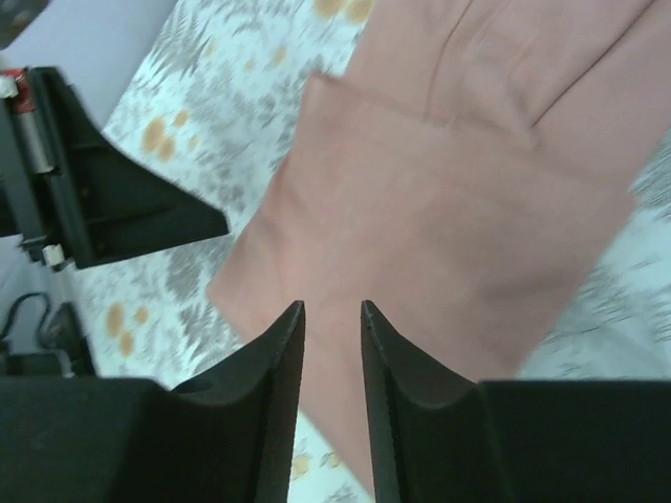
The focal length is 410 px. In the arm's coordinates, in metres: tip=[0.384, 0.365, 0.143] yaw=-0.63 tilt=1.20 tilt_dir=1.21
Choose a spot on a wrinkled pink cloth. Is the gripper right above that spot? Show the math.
Wrinkled pink cloth: pixel (448, 189)
Where the gripper would land: (449, 328)
Gap right in the image ~ 0.005 m
Gap up in the image ~ 0.088 m
Image right, in the arm's axes = (cos(yaw), sin(yaw)) = (cos(-0.63), sin(-0.63)) = (0.808, -0.589)
Image up, in the arm's axes = (-sin(yaw), cos(yaw)) = (0.589, 0.808)
Move = gap right * image right + gap up * image up = 0.005 * (0.808, -0.589) + 0.088 * (0.589, 0.808) = (0.056, 0.068) m
Goal = tip + move = (0.384, 0.365) + (0.056, 0.068) = (0.440, 0.433) m
Length of the move = sqrt(0.056**2 + 0.068**2) = 0.088 m
Lined up (within 0.02 m)? 0.088 >= 0.02, so no
